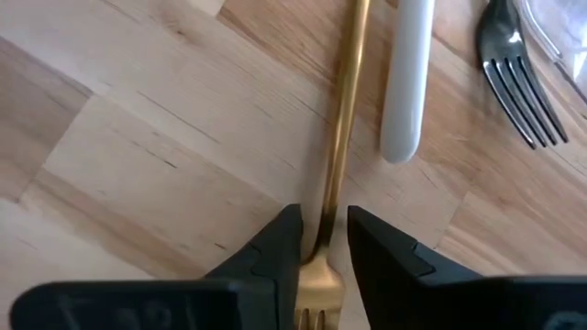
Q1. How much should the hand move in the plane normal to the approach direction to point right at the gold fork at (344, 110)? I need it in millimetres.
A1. right 6 and up 36

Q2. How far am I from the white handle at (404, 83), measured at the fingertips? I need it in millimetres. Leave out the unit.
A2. 54

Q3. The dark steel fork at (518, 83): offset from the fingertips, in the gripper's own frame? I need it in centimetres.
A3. right 7.9, up 4.4 and forward 2.9

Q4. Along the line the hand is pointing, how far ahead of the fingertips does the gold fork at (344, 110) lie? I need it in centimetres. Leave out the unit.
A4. 1.1

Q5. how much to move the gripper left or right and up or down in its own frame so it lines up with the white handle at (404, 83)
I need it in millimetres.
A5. right 26 and up 46

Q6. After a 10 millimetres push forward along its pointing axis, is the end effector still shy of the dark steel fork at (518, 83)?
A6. Yes.

